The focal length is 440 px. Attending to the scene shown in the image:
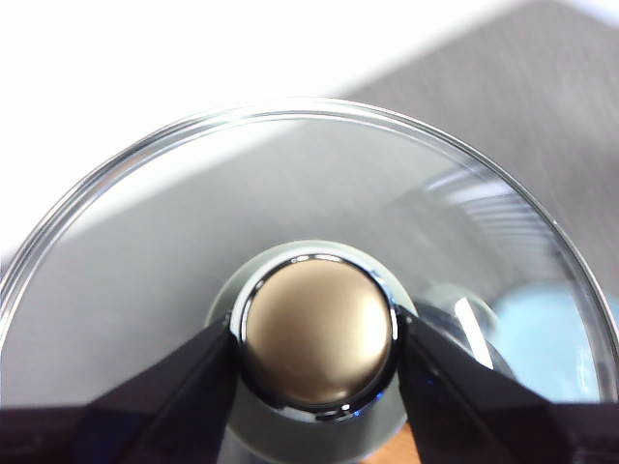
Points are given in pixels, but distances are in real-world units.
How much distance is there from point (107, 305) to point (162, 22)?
0.389 m

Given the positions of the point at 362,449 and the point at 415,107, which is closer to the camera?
the point at 362,449

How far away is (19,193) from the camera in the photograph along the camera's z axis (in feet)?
2.069

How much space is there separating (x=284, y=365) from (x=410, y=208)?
1.879 ft

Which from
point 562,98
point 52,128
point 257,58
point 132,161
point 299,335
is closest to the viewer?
point 299,335

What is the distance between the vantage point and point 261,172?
0.721 metres

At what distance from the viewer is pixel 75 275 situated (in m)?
0.642

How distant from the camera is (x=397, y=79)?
81.9cm

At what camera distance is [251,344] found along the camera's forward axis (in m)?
0.103

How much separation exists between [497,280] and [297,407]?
0.536 m

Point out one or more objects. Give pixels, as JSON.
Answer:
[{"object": "glass lid", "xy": [193, 213]}]

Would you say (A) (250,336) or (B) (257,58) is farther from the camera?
(B) (257,58)

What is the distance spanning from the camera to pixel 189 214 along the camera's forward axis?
68.8 cm

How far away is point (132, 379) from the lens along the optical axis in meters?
0.089

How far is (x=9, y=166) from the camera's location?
597mm

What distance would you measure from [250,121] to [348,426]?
12.8 centimetres

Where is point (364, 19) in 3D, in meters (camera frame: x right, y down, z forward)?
(0.082, -0.369, 0.764)

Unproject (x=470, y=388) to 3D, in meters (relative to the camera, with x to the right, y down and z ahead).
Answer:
(0.030, 0.030, 0.085)
